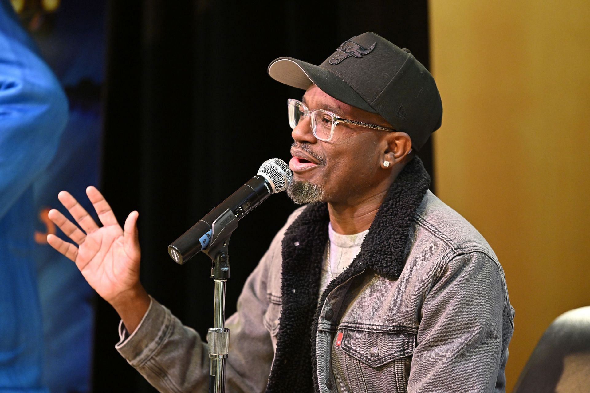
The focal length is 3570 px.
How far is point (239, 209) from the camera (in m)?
5.40
